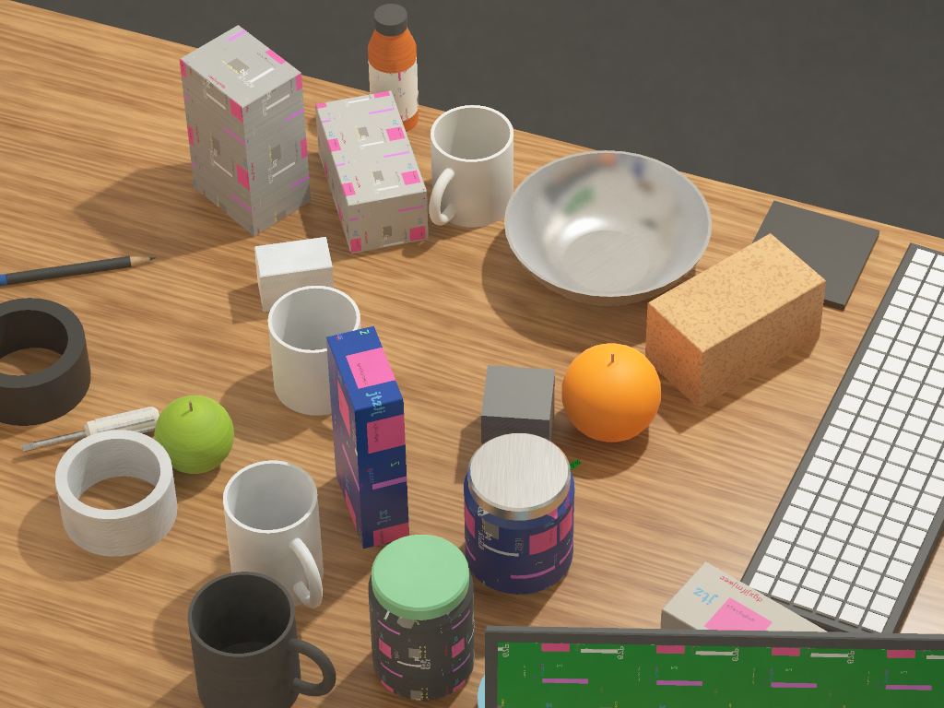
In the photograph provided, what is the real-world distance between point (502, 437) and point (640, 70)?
1.443 meters

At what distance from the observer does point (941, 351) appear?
95.96 inches

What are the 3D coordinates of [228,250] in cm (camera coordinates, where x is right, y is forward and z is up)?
(-21.9, 255.4, 9.3)

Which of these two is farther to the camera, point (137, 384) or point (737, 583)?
point (137, 384)

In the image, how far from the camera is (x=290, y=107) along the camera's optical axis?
2.496 m

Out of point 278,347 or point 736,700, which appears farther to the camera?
point 278,347

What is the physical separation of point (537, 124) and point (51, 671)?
1.480 m

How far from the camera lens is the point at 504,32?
3.675 m

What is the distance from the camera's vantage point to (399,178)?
2.526m

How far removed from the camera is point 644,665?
2013mm

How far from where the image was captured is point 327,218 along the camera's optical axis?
8.463ft

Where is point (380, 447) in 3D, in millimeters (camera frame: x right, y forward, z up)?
(-72, 2235, -73)

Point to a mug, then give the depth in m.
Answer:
(245, 628), 2.239 m

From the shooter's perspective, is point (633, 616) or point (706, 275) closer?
point (633, 616)

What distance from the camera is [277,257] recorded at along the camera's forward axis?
248.3 cm

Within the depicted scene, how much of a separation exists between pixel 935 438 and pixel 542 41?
4.611ft

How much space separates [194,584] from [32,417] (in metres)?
0.227

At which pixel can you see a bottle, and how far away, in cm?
[395, 62], 259.0 cm

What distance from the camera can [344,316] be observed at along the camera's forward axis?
242.5cm
